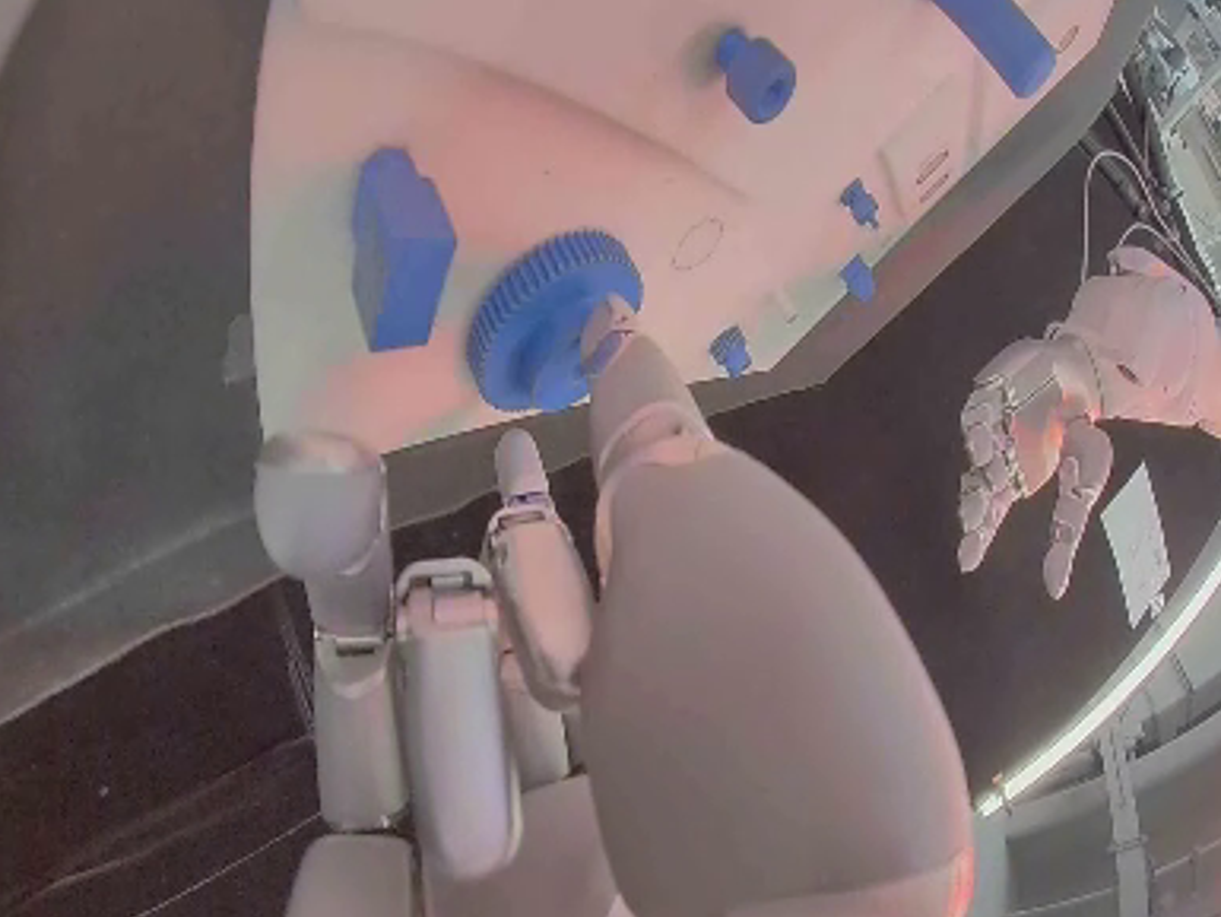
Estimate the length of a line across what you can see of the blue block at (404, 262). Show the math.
Actual size ≈ 3.2 cm
Opposite edges: (404, 150), (404, 347)
Size in pixels = 347 - 150 = 197 px
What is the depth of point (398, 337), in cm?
6.7
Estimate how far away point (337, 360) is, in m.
0.096
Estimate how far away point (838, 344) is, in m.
0.534
